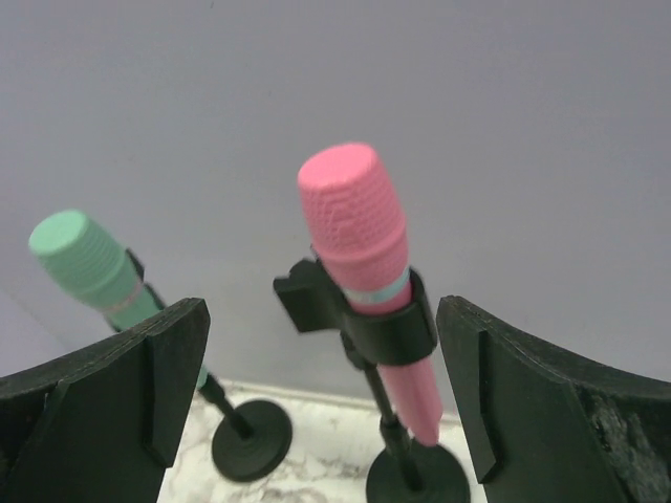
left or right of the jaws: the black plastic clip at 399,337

Right.

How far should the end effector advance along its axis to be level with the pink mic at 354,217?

0.039 meters.

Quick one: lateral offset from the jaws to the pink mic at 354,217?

Right 0.013 meters.

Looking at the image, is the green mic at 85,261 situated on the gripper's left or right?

Left.

